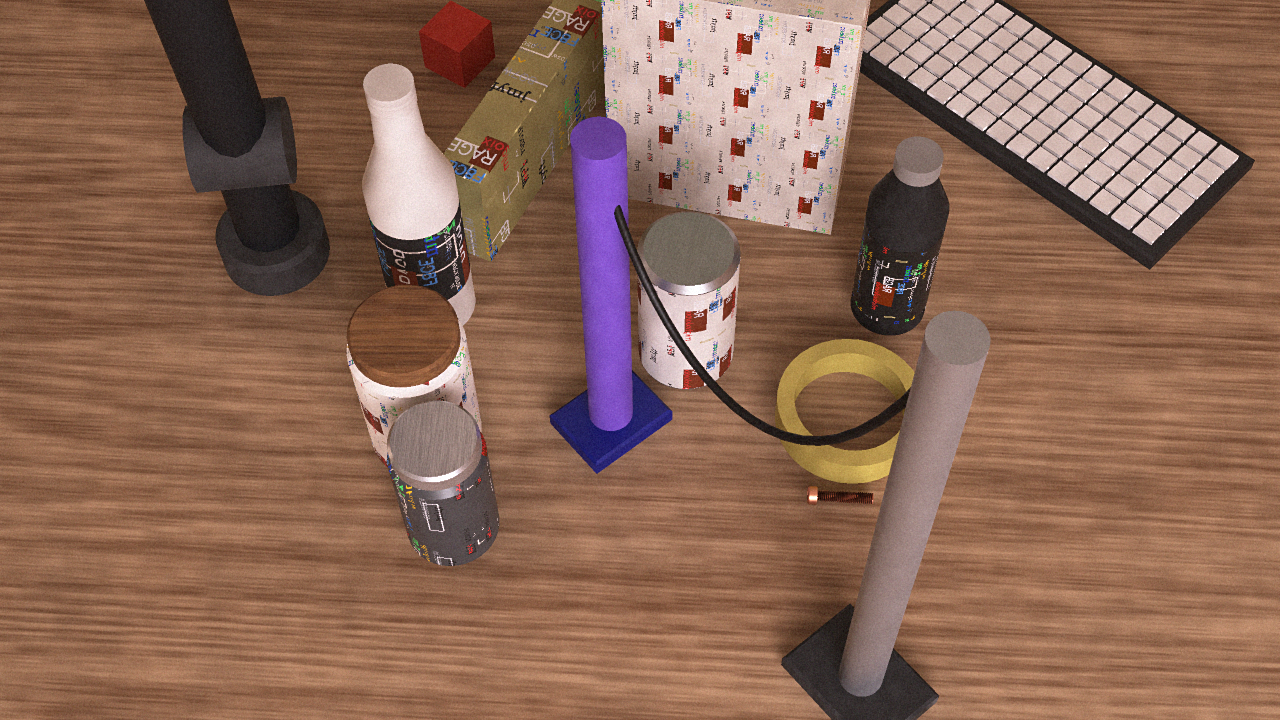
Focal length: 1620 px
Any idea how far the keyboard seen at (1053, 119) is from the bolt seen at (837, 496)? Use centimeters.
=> roughly 36.4 centimetres
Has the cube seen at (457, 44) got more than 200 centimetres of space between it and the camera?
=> nope
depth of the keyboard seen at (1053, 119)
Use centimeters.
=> roughly 122.3 centimetres
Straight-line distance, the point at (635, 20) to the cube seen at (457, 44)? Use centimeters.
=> roughly 23.6 centimetres
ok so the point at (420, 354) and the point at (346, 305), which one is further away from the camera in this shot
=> the point at (346, 305)
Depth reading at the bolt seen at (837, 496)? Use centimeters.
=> roughly 106.3 centimetres
